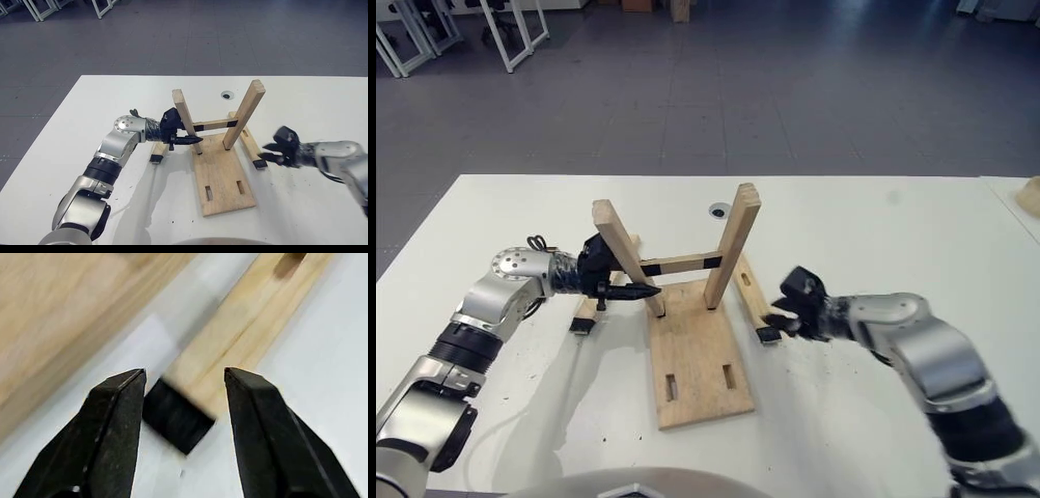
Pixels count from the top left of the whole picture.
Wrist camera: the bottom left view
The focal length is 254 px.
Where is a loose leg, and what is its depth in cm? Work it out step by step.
Position in the image: (274, 303)
Endpoints: (239, 280), (289, 318)
Apparent size = sqrt((289 - 239)**2 + (318 - 280)**2) = 63 px
True size ~ 3.6 cm
Distance = focal length * true size / apparent size = 254 * 3.6 / 63 = 14.5 cm
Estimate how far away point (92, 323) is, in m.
0.136
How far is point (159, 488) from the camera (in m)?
0.130
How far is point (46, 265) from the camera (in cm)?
14.1
